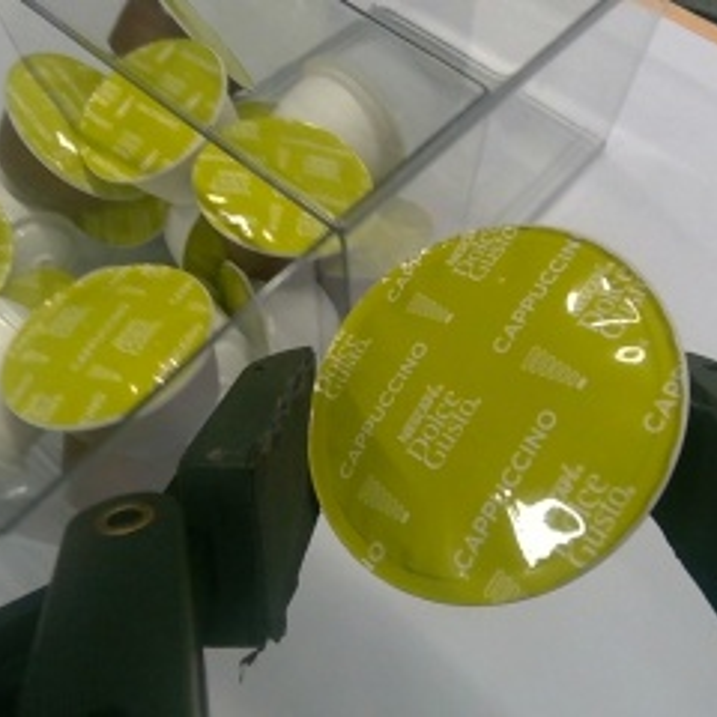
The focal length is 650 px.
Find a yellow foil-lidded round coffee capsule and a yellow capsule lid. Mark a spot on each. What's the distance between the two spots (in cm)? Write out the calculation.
Yellow foil-lidded round coffee capsule: at (500, 410), depth ≈ 7.5 cm
Yellow capsule lid: at (123, 327), depth ≈ 16.1 cm
Gap in the image plane ≈ 8.4 cm
Depth gap = 16.1 - 7.5 = 8.6 cm
Straight-line distance = √(gap in the image plane² + depth gap²) = √(8.4² + 8.6²) = 12.0 cm
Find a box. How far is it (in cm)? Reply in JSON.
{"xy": [497, 106], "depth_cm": 18.2}
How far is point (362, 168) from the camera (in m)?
0.20
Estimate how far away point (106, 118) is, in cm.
20.9
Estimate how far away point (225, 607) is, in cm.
6.9
